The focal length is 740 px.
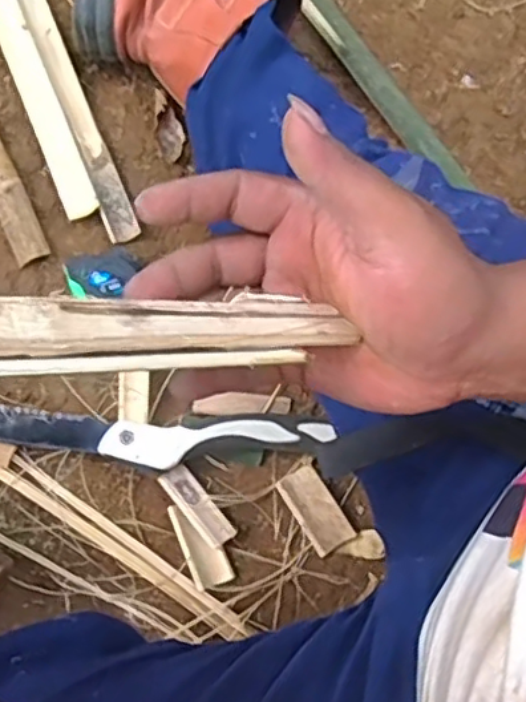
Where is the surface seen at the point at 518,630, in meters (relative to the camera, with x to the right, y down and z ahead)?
(0.086, 0.095, 0.255)

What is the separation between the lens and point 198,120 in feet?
2.247

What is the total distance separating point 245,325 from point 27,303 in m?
0.084

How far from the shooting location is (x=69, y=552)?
0.703 metres

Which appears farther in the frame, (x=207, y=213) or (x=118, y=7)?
(x=118, y=7)

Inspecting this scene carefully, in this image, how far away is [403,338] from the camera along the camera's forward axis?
290 millimetres

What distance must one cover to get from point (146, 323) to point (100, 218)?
1.795ft

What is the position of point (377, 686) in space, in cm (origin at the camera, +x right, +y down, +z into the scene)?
(5.4, 16.0, 35.4)

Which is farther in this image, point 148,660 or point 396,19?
point 396,19

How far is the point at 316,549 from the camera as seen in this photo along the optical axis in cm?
72.8

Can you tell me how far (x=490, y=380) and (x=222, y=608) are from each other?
465mm

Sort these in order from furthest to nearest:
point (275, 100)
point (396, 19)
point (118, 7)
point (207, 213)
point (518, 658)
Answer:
point (396, 19) > point (118, 7) > point (275, 100) > point (207, 213) > point (518, 658)

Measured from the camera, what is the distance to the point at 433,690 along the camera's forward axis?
306mm

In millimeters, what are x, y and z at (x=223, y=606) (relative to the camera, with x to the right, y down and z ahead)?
(-38, 243, 695)

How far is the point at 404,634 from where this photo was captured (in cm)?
37.4

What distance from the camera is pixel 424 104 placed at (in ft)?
2.778

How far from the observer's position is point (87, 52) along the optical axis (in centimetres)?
79.7

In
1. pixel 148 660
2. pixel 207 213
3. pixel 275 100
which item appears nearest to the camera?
pixel 207 213

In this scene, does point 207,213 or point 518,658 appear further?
point 207,213

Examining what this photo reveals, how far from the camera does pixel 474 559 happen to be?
1.065ft

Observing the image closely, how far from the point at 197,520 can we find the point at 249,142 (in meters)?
0.356

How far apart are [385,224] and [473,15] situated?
0.711 metres

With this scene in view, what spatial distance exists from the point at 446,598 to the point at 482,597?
0.030 metres
